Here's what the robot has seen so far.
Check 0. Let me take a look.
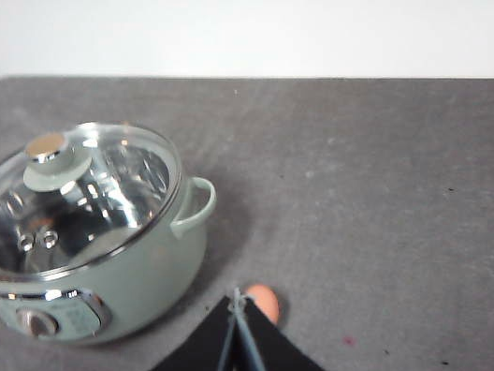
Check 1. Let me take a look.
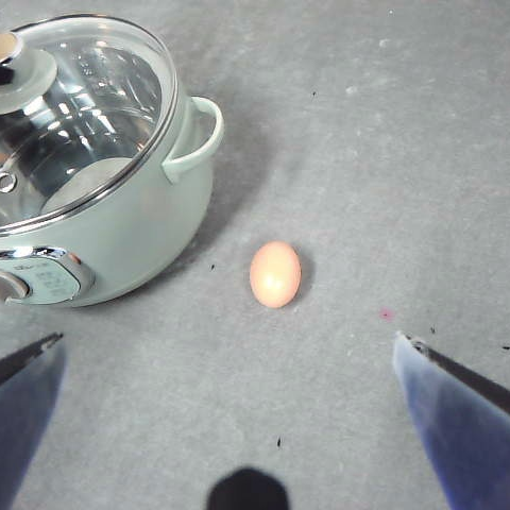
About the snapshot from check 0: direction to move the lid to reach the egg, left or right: right
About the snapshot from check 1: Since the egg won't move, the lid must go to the right in the image to meet it.
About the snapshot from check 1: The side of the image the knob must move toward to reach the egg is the right.
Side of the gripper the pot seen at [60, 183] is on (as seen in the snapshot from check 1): left
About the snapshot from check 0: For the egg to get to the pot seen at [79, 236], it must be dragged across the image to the left.
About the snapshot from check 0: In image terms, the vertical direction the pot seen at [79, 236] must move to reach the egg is down.
